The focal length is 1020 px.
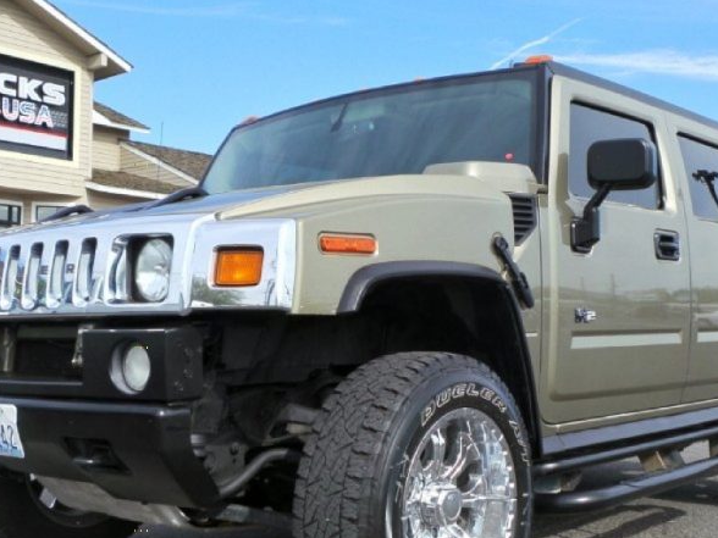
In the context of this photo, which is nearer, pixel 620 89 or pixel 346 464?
pixel 346 464

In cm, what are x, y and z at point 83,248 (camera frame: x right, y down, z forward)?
(-80, -6, 299)

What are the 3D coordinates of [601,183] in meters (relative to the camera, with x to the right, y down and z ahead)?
(0.90, -0.32, 3.76)

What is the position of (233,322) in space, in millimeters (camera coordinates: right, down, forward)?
(-357, 154, 2915)

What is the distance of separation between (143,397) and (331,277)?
1.97 ft

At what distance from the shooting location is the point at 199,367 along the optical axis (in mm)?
2739

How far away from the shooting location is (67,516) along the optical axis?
411 centimetres

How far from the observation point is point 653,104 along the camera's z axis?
4722 mm

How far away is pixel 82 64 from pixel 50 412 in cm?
1941

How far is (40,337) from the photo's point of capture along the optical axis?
10.4 ft

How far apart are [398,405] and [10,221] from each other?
1833cm

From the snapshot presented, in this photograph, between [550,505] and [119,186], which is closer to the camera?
[550,505]

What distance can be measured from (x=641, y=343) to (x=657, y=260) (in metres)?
0.37

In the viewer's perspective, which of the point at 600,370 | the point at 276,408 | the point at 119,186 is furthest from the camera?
the point at 119,186

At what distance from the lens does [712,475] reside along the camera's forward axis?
445 cm

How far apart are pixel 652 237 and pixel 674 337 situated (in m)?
0.47

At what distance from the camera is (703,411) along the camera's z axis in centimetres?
477

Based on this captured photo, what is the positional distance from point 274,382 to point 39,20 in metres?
19.1

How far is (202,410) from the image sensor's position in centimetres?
295

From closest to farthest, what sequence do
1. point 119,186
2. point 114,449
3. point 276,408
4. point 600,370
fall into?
point 114,449
point 276,408
point 600,370
point 119,186

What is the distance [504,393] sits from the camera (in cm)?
326

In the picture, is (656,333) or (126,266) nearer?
(126,266)

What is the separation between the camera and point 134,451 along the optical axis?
273 centimetres
